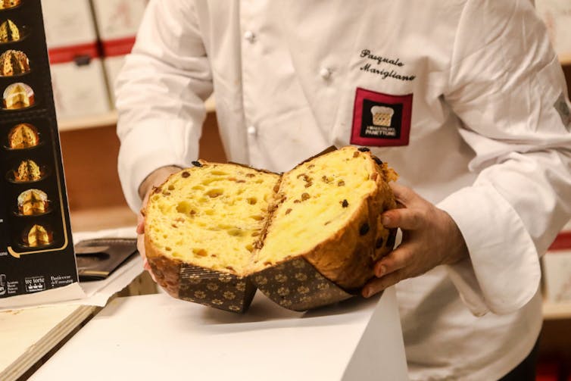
Question: Depth to the jacket cuff @ 491,252, please.
a) 1.38 m b) 0.80 m c) 2.39 m
Answer: a)

Question: Need depth of the spot at 40,95 from the camera.
a) 0.74 m b) 1.38 m
Answer: b)

Question: How far off is the spot at 478,84 from whoever took this picture?
a) 5.02 m b) 1.45 m c) 2.70 m
Answer: b)

Question: Please report the distance between the lens and the spot at 366,304.
a) 1.27 m b) 2.54 m c) 5.07 m
Answer: a)

Question: I want to know how far the spot at 499,220 is from the camera.
a) 1.38 m b) 2.00 m
Answer: a)

